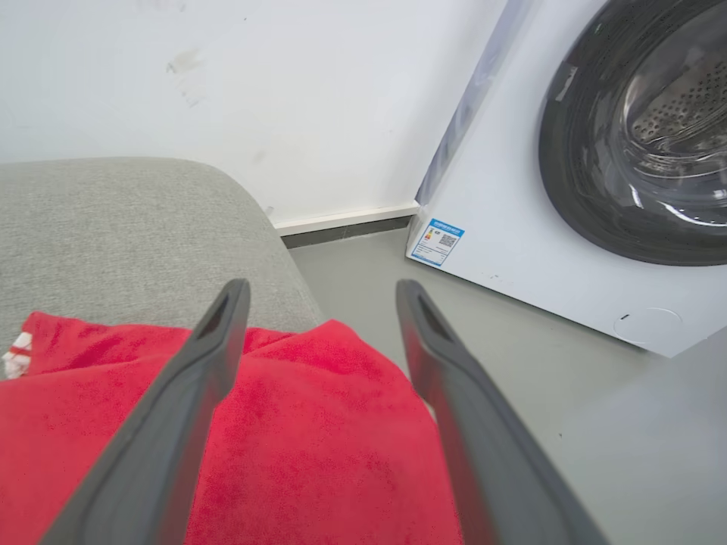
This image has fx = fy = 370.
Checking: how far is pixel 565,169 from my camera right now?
~25.5 in.
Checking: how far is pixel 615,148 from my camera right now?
~22.6 in.
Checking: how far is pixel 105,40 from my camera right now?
~14.5 in.
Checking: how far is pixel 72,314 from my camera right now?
~7.3 in.
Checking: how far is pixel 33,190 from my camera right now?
~9.5 in.
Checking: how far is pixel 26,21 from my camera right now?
~12.6 in.
